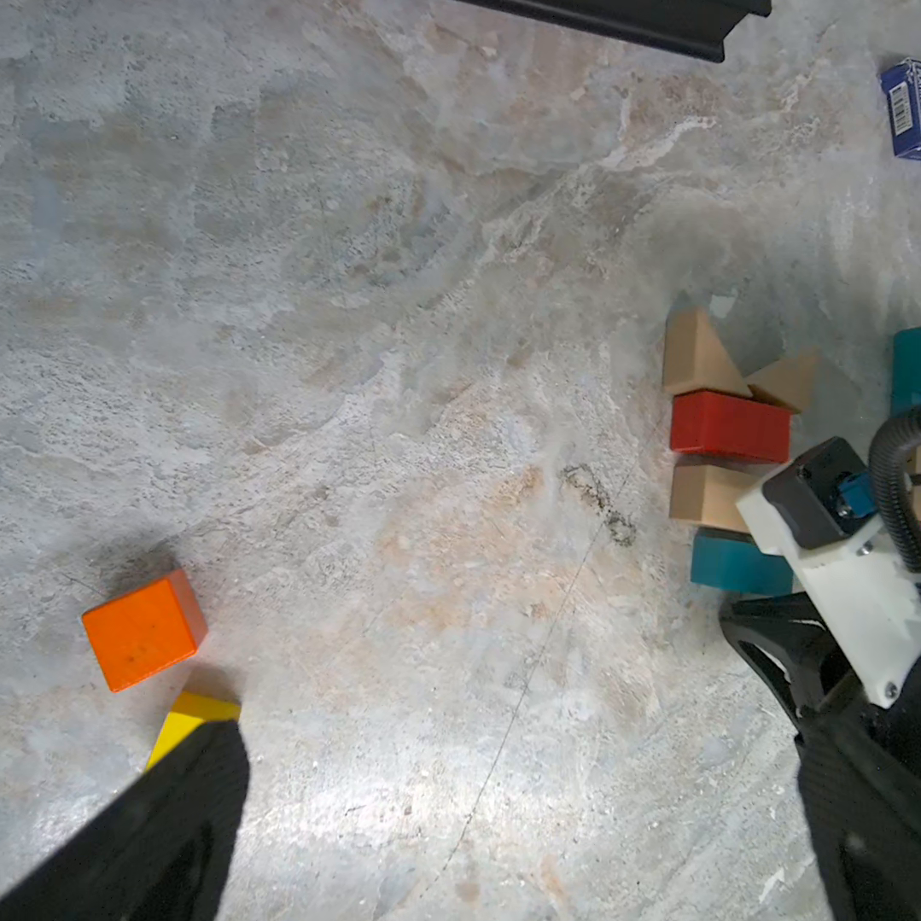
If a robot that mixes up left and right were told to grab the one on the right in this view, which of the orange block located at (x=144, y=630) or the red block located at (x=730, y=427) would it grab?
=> The orange block
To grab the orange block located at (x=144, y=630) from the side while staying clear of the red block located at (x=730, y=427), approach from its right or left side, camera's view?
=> Left
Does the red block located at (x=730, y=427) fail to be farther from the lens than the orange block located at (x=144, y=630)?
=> No
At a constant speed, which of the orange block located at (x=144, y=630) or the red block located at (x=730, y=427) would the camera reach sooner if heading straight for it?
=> The orange block
